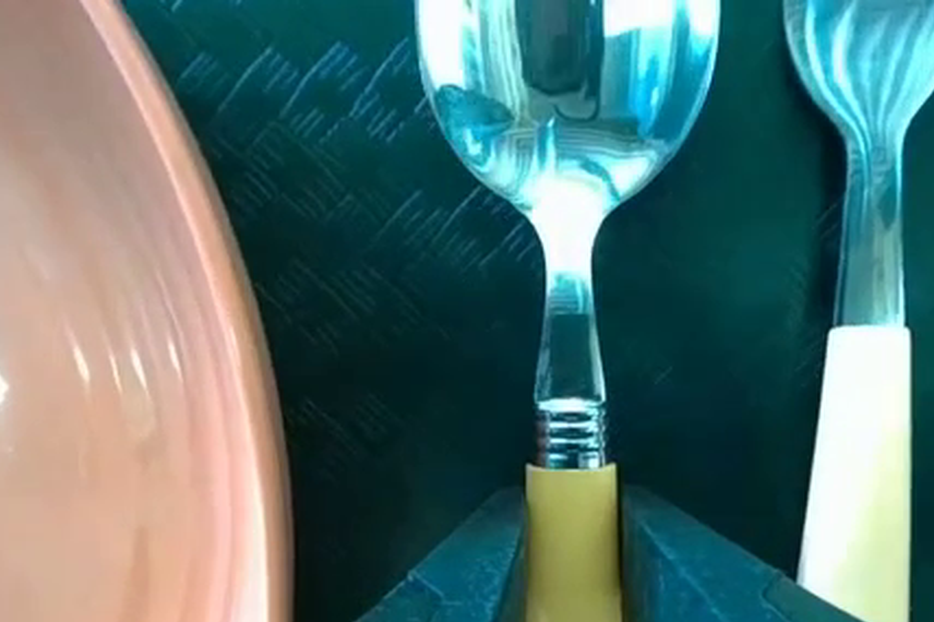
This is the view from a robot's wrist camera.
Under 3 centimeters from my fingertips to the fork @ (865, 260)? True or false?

False

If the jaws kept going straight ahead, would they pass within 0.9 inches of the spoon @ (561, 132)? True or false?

False

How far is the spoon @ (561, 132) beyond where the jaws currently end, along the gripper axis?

0.9 centimeters

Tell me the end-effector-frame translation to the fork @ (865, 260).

Right: 4.1 centimeters, then up: 3.8 centimeters, then forward: 0.7 centimeters

